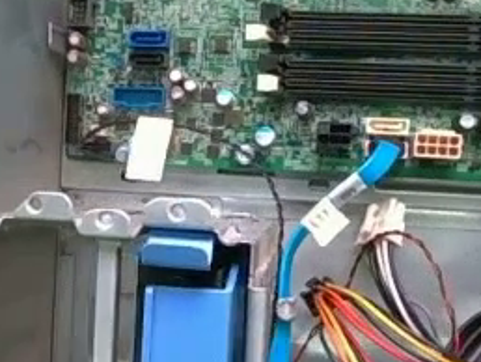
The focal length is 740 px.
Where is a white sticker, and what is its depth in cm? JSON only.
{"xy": [151, 131], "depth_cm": 26.5}
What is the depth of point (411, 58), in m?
0.30
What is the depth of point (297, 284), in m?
0.32
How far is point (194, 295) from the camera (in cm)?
18.0
